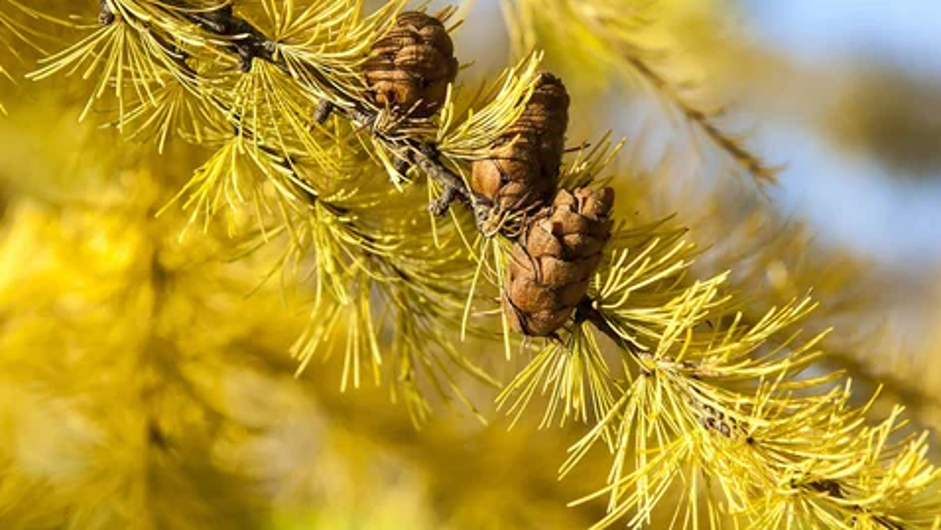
Input: What's the span of the small pine cone at column 556, row 261 along its longest direction in meters?
Output: 0.029 m
